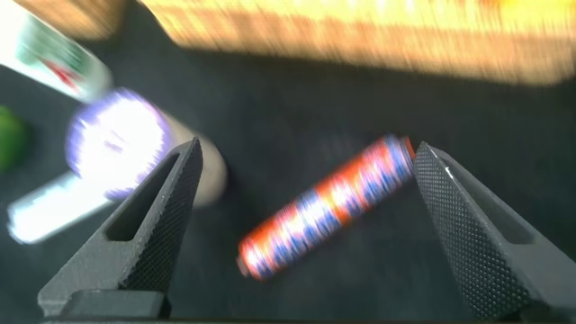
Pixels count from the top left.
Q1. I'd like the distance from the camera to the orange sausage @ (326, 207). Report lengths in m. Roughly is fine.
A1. 0.24m

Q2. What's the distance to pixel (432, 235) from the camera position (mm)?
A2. 240mm

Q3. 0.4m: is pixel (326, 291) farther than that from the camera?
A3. No

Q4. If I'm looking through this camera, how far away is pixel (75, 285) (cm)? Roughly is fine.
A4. 6cm

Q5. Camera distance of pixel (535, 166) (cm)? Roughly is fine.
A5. 23cm

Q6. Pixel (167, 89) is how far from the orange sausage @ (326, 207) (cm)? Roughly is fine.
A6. 21cm

